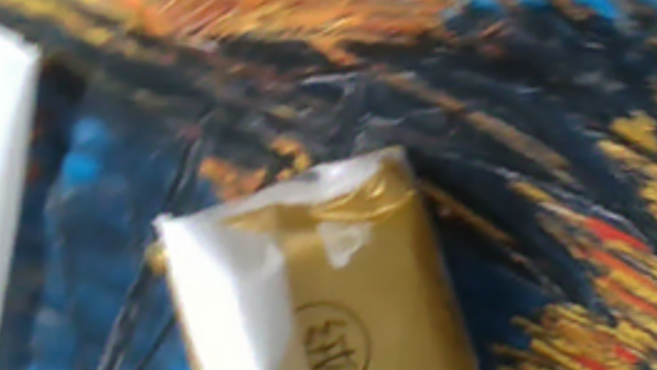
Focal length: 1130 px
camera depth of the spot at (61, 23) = 435 millimeters
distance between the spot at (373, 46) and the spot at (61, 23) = 117 millimeters
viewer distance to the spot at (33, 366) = 454 millimeters
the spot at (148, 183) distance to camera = 436 millimeters
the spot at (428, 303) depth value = 374 millimeters
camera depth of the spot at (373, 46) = 414 millimeters
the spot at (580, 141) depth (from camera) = 404 millimeters
